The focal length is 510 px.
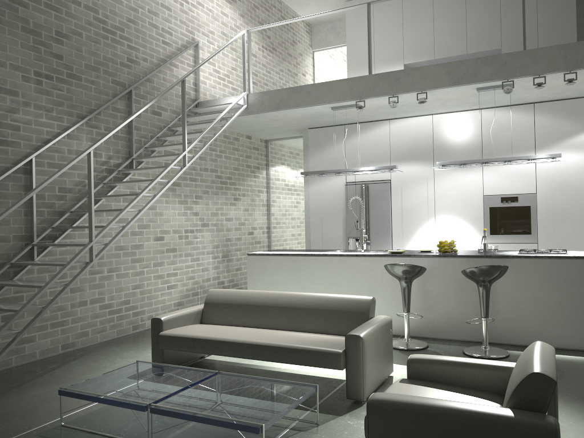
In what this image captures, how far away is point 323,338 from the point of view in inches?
168

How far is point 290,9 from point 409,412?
1011cm

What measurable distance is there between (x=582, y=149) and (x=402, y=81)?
8.76ft

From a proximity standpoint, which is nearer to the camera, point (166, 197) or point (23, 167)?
point (23, 167)

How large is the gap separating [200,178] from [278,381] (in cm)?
485

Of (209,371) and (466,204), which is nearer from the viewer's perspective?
(209,371)

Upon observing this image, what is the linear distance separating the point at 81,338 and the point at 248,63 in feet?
14.4

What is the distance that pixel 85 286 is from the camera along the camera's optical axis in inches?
232

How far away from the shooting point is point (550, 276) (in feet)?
17.4

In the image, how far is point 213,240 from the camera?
8.17 m

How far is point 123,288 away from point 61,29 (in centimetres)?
314

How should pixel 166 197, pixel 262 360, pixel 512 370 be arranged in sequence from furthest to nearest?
1. pixel 166 197
2. pixel 262 360
3. pixel 512 370

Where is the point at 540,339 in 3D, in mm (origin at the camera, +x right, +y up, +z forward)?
(2637, -1272, 5357)

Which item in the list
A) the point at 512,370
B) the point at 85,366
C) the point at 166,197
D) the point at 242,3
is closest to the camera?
the point at 512,370

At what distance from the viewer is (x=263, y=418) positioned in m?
2.94

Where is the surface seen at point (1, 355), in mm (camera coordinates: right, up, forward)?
(-2319, -1090, 4036)

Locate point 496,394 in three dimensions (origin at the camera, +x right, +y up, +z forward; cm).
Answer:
(117, -101, 290)

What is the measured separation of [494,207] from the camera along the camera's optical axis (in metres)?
7.33

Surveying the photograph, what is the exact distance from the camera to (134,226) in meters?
6.63

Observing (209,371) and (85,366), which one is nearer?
(209,371)

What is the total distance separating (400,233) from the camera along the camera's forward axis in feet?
26.1

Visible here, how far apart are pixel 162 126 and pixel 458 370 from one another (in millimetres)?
5478

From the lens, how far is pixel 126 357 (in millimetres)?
5352
